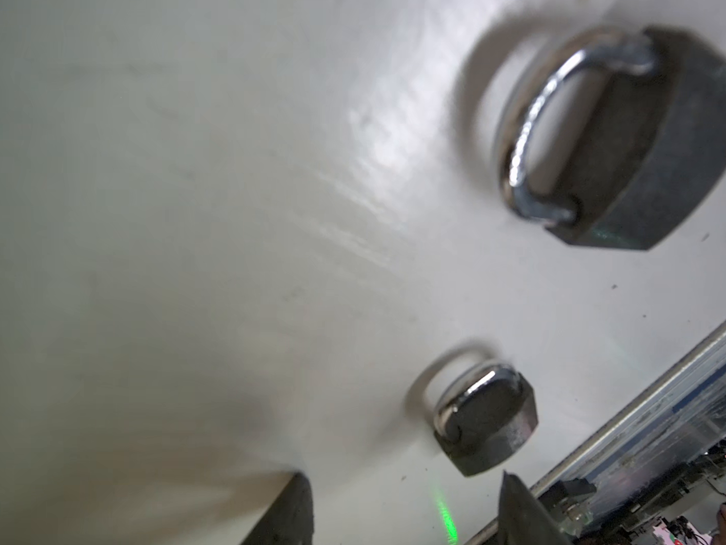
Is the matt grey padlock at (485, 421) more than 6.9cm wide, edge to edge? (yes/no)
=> no
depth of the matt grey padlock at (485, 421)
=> The z-distance from the camera to the matt grey padlock at (485, 421) is 9.6cm.
